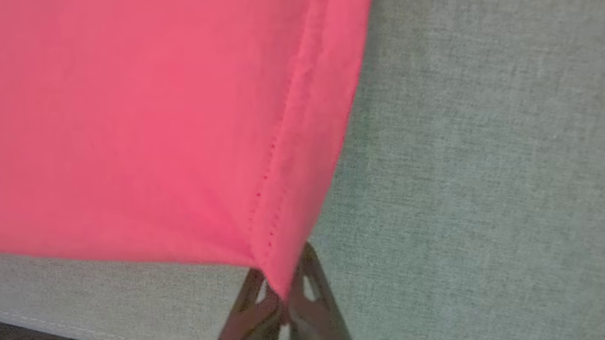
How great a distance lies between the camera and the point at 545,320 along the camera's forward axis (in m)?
0.17

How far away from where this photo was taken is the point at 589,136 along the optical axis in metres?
0.16

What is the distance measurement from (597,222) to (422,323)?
0.275 ft

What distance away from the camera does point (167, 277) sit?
0.19m

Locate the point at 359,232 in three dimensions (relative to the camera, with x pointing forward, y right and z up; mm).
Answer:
(174, 26, -29)

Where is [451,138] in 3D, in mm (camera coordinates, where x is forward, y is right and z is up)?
(166, 62, 13)

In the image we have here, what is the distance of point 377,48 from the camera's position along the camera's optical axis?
167 millimetres

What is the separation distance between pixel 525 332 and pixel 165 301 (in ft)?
0.58

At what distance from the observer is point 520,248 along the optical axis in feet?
0.55

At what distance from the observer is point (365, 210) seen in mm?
172

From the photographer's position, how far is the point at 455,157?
166 millimetres

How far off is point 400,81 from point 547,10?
6.1cm

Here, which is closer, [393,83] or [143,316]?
[393,83]

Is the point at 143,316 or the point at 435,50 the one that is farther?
the point at 143,316

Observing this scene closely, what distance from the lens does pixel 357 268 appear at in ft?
0.58

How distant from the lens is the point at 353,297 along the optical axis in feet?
0.58

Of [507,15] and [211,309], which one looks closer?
[507,15]

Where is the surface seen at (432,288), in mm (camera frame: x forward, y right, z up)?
(173, 60, -54)

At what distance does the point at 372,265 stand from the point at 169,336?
117 millimetres

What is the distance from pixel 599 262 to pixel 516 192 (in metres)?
0.05

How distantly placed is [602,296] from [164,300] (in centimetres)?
20.6
